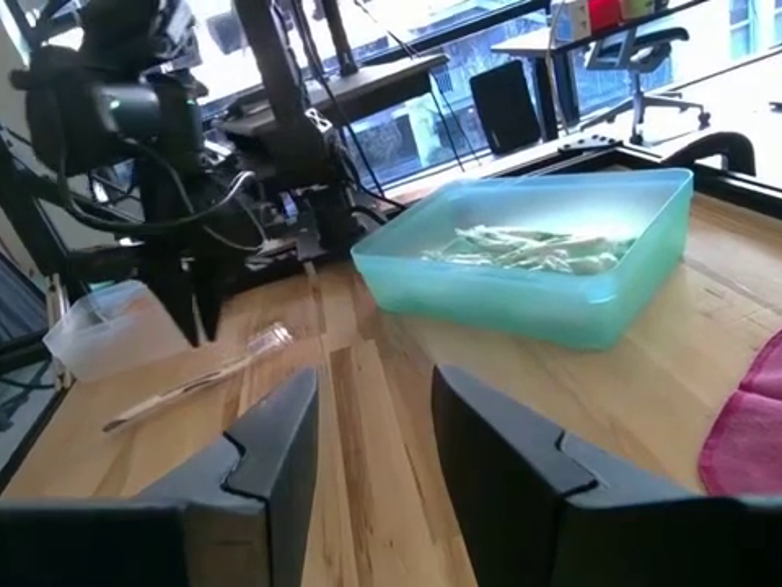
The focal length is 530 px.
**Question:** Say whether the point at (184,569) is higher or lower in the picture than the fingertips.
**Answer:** lower

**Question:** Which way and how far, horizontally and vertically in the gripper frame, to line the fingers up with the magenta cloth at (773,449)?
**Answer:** right: 21.5 centimetres and down: 11.4 centimetres

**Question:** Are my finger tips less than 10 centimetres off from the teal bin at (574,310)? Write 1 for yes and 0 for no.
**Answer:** 0

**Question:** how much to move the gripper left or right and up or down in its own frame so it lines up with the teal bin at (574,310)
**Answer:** right: 15.8 centimetres and down: 8.6 centimetres

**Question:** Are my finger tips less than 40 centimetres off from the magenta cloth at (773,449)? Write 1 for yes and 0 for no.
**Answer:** 1

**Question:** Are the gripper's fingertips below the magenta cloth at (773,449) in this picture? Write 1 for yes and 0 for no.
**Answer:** 0

